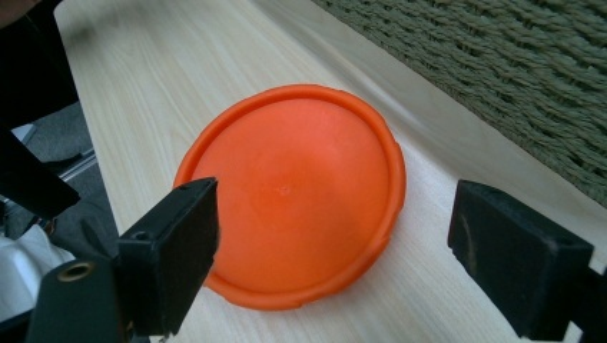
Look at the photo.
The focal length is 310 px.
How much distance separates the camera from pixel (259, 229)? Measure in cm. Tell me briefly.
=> Pixel (259, 229) lies at roughly 19.7 cm from the camera.
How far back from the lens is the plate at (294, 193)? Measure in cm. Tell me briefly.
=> The range from the camera to the plate at (294, 193) is 20.2 cm.
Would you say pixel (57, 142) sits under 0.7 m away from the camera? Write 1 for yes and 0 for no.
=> 0
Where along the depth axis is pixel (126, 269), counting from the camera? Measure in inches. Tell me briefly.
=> From where the picture was taken, pixel (126, 269) is about 2.4 in away.
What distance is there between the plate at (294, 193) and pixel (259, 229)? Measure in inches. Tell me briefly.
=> A straight line from the plate at (294, 193) to pixel (259, 229) would be 1.2 in long.
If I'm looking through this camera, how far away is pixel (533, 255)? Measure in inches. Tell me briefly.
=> In camera coordinates, pixel (533, 255) has a depth of 2.6 in.
